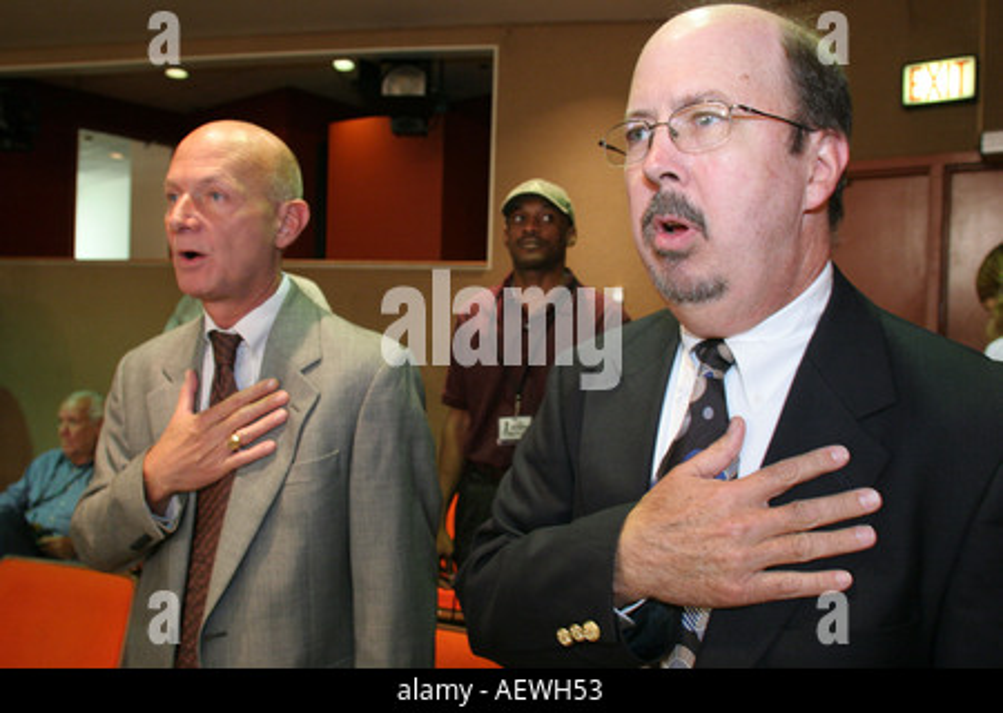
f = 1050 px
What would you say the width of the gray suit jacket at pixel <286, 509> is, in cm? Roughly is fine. 52 cm.
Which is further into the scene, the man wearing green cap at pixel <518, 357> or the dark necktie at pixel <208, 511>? The man wearing green cap.
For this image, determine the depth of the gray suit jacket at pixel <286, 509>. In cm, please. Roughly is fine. 137 cm.
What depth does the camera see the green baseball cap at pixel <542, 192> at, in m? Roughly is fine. 2.51 m.
